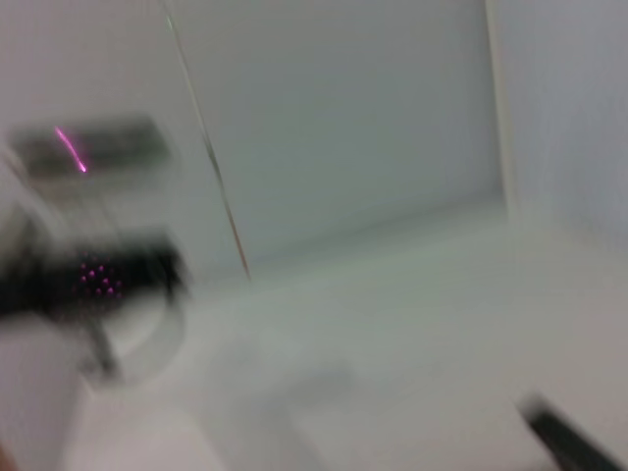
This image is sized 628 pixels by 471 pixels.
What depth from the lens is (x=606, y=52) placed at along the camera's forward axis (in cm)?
66.3

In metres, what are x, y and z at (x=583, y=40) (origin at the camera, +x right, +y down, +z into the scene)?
(0.304, -0.228, 0.696)

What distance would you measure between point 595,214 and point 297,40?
0.45m

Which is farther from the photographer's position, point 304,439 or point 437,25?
point 437,25

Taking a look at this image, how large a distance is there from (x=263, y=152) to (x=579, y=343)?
468 mm

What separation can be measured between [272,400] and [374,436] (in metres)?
0.14

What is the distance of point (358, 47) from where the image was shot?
2.702 ft

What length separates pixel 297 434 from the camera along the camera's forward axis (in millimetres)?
579

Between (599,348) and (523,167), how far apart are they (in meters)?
0.33

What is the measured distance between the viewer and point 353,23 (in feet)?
2.67

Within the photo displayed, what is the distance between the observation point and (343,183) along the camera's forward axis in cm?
86.8

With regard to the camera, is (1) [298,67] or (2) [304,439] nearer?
(2) [304,439]

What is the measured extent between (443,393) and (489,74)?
0.49 m

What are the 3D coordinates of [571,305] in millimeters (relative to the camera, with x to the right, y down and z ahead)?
(303, 83, 724)

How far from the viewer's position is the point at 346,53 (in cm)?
82.2

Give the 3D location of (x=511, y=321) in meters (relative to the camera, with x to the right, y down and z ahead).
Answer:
(0.228, 0.101, 0.713)

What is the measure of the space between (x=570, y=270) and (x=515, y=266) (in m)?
0.08

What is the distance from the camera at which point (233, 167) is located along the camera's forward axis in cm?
83.3

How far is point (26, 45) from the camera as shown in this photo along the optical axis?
0.74 meters

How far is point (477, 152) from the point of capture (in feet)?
2.94

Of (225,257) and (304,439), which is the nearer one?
(304,439)
